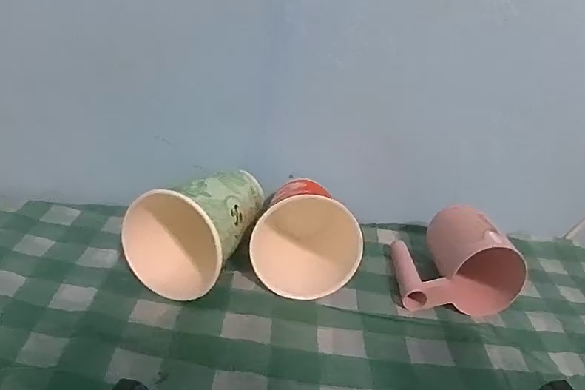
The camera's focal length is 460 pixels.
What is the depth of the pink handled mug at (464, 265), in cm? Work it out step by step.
Real span ≈ 10.7 cm
Opposite edges: (403, 306), (506, 237)
Apparent span = √((506 - 403)² + (306 - 237)²) = 124 px
Distance = focal length × real span / apparent span = 460 × 10.7 / 124 = 39.7 cm
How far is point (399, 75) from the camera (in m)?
0.428
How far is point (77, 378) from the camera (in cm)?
24.6
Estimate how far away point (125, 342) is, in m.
0.285
